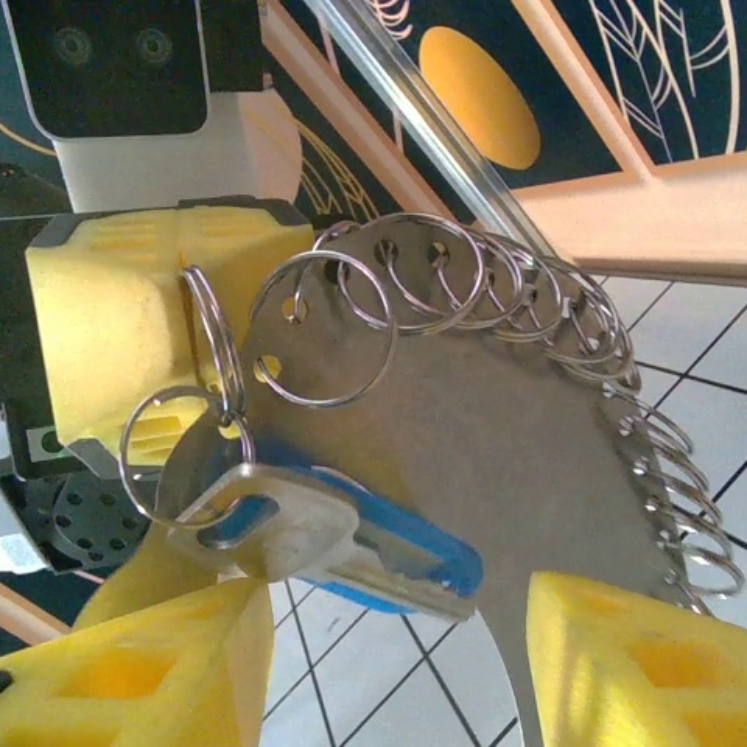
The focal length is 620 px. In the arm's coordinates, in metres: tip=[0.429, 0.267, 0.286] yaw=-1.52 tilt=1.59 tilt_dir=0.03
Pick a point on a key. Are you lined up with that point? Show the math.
Key: pixel (357, 547)
Spot straight below the gripper: (399, 606)
Offset right in the picture: about -0.002 m
Offset up in the picture: about 0.008 m
Picture right, in the arm's axes = (cos(yaw), sin(yaw)) = (cos(-1.52), sin(-1.52)) = (0.051, -0.999)
Picture up, in the arm's axes = (-sin(yaw), cos(yaw)) = (0.999, 0.051)
Move = offset right * picture right + offset up * picture up = -0.002 * (0.051, -0.999) + 0.008 * (0.999, 0.051) = (0.008, 0.002) m
Goal = tip + move = (0.429, 0.267) + (0.008, 0.002) = (0.437, 0.269) m
Length of the move = sqrt(0.008^2 + 0.002^2) = 0.008 m
Lined up (within 0.02 m)? 0.008 < 0.02, so yes
